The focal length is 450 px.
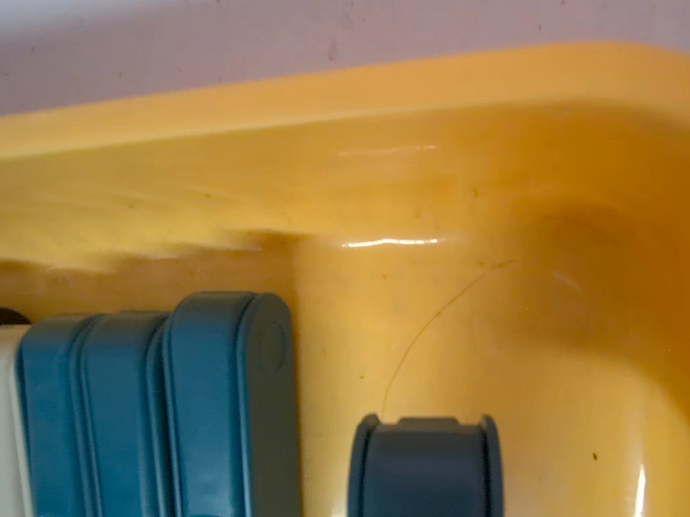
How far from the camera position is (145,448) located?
151 millimetres

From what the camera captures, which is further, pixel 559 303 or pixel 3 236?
pixel 3 236

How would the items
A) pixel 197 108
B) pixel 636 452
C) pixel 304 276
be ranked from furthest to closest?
pixel 304 276 > pixel 636 452 > pixel 197 108

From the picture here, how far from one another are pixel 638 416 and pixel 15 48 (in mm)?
252

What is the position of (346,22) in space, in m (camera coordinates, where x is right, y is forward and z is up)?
(0.002, 0.153, 0.069)

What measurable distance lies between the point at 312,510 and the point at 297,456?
0.022 meters

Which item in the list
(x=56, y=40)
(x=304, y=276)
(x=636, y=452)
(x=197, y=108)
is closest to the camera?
(x=197, y=108)

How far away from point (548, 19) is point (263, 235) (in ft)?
0.363

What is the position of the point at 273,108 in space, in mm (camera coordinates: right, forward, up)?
(-12, 89, 25)

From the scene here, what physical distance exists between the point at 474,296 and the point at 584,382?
43 mm

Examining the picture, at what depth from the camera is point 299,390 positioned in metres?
0.165

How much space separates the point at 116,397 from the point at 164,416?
1.6 centimetres

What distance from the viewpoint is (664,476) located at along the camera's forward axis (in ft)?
0.386

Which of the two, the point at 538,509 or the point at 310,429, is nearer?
the point at 538,509

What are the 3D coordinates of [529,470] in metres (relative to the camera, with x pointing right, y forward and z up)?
(0.060, 0.134, -0.065)

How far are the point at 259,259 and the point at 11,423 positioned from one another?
9.7cm

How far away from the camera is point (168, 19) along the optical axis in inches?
7.05

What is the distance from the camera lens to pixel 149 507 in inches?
5.91

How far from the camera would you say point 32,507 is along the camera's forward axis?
0.567 ft

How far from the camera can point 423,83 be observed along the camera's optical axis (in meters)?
0.077

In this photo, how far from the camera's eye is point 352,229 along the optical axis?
0.153 metres

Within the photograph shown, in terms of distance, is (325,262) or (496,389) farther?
(325,262)

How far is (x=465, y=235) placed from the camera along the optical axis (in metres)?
0.140
